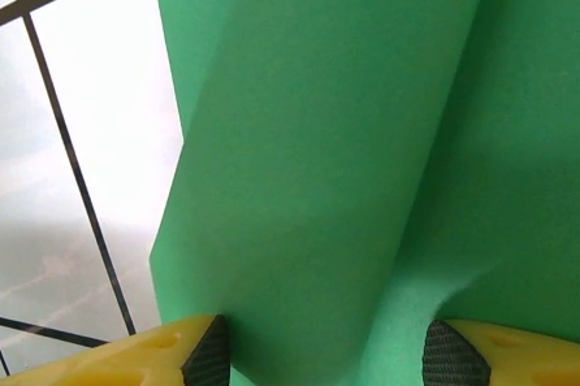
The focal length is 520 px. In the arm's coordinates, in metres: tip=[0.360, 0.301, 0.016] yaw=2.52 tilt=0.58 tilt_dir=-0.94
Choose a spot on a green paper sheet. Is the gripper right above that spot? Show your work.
Green paper sheet: at (568, 209)
Going straight down, the gripper lands at: (336, 339)
Gap right in the image: about 0.034 m
Gap up in the image: about 0.030 m
Image right, in the arm's axes = (cos(yaw), sin(yaw)) = (cos(2.52), sin(2.52)) = (-0.813, 0.582)
Image up, in the arm's axes = (-sin(yaw), cos(yaw)) = (-0.582, -0.813)
Move = gap right * image right + gap up * image up = 0.034 * (-0.813, 0.582) + 0.030 * (-0.582, -0.813) = (-0.045, -0.005) m
Goal = tip + move = (0.360, 0.301) + (-0.045, -0.005) = (0.315, 0.296) m
Distance to move = sqrt((-0.045)^2 + (-0.005)^2) = 0.045 m
Lined up (within 0.02 m)? 0.045 >= 0.02, so no
